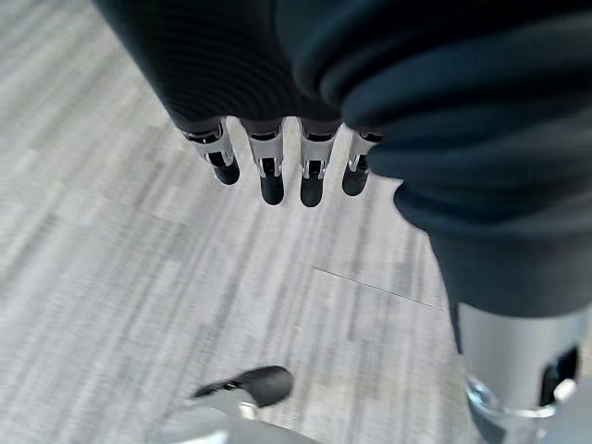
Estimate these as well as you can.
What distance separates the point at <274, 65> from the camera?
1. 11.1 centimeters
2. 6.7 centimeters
2
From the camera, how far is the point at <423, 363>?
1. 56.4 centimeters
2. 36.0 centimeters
1
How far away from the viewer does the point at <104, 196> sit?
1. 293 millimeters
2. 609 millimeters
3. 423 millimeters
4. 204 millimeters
2
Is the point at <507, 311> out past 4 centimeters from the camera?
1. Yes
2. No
1
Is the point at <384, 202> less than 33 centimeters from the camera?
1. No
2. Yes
1
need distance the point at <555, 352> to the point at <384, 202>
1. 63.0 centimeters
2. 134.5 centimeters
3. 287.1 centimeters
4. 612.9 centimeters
1
